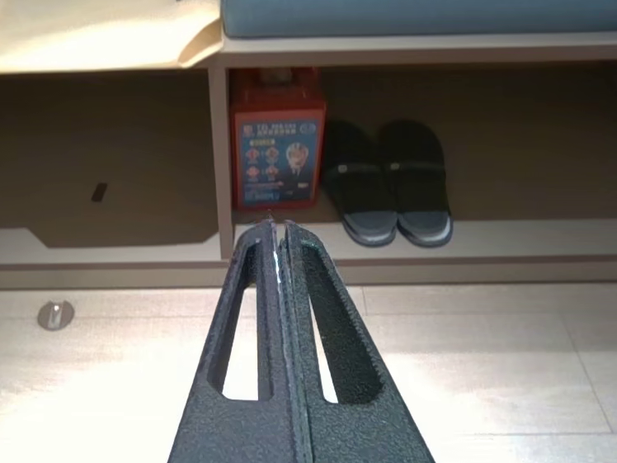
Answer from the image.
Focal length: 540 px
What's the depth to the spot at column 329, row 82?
112.5 cm

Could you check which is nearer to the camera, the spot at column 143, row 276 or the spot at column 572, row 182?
the spot at column 143, row 276

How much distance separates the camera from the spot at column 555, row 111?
111.9 cm

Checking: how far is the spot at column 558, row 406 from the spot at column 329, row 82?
71.0 cm

